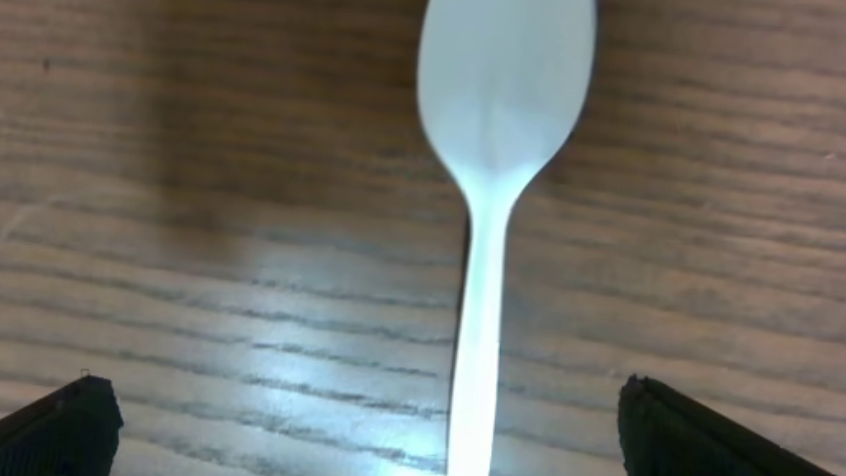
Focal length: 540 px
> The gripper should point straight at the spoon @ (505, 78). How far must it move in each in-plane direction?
right 3.3 centimetres; up 4.7 centimetres
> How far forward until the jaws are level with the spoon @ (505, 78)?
roughly 5.2 centimetres
